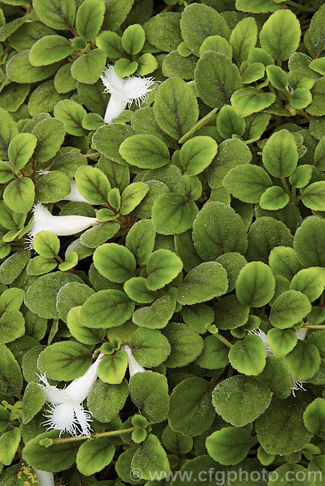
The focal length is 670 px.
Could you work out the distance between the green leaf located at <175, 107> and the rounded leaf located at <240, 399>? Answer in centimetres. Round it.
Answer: Roughly 15 cm.
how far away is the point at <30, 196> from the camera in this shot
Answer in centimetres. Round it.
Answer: The point at <30, 196> sits about 34 cm away.
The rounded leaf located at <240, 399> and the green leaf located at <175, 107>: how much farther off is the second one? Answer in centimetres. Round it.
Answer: It's 5 cm deeper.
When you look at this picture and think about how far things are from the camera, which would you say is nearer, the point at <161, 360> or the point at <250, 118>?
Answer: The point at <161, 360> is nearer.
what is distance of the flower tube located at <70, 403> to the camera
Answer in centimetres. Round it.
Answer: 30 cm from the camera.
